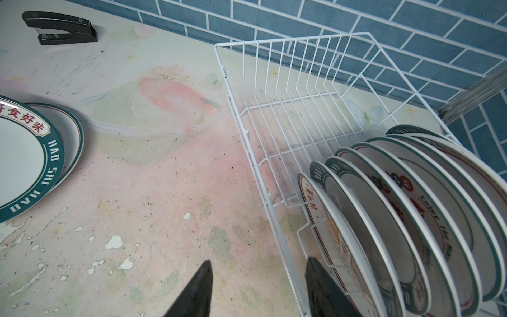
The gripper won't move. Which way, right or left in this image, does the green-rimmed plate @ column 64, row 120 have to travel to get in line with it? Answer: right
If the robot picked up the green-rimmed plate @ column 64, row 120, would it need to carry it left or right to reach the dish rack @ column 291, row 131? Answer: right
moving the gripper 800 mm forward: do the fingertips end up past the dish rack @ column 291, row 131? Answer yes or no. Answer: yes
